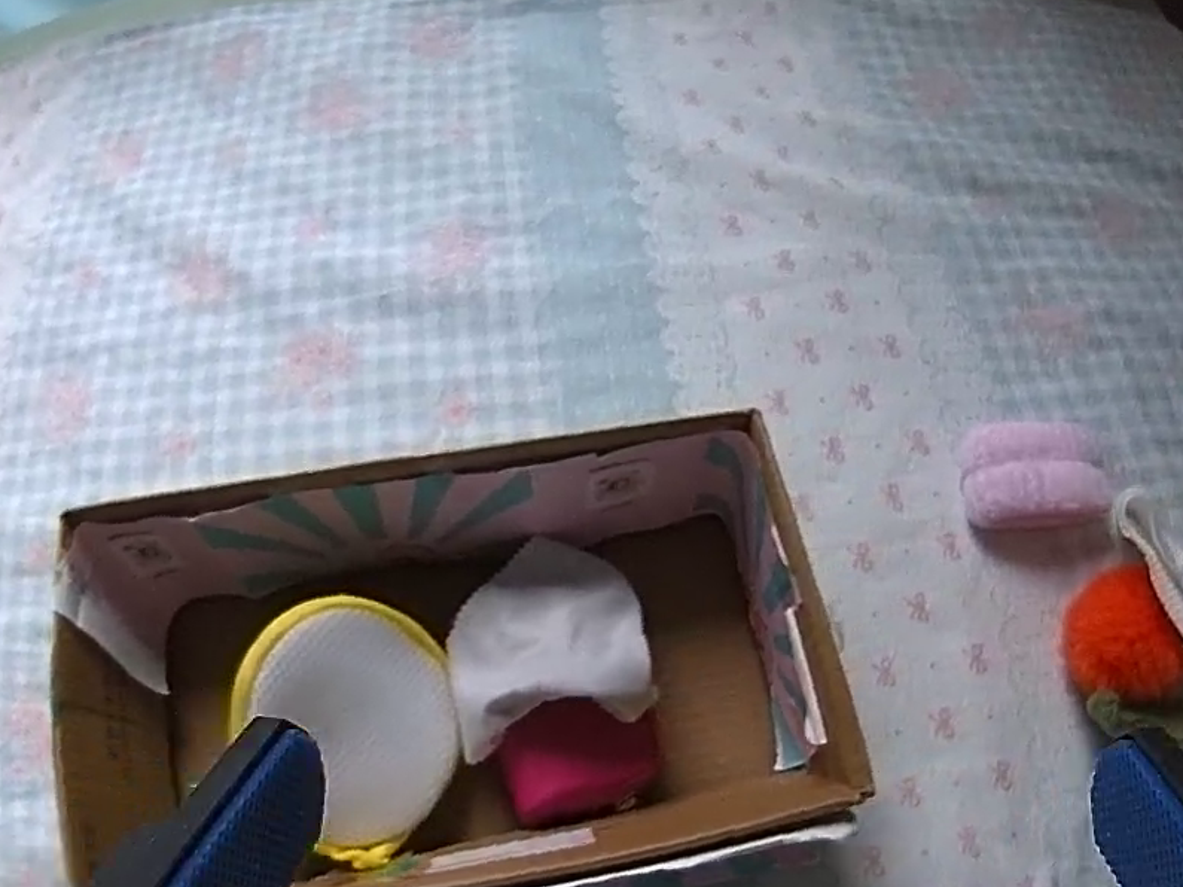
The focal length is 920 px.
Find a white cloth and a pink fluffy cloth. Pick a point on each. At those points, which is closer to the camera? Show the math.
White cloth: at (558, 622), depth ~ 37.8 cm
Pink fluffy cloth: at (1028, 475), depth ~ 45.0 cm
Compare the depths: 37.8 < 45.0
Closer: white cloth
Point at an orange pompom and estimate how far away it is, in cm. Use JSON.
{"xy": [1121, 642], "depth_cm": 40.0}
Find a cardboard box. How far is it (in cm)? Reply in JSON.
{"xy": [170, 582], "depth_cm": 39.1}
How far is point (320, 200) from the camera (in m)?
0.535
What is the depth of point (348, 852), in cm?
33.9
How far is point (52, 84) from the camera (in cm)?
56.6
